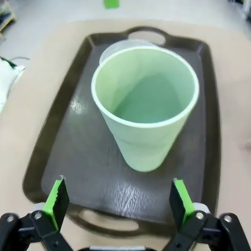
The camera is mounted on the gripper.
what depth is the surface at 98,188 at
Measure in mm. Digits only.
265
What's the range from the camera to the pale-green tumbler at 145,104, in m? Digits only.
0.233
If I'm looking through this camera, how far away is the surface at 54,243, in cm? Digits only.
7.0
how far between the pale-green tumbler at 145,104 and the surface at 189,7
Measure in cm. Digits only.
244.9
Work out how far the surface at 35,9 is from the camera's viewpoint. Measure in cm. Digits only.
249.1
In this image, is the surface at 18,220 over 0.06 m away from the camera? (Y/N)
Y
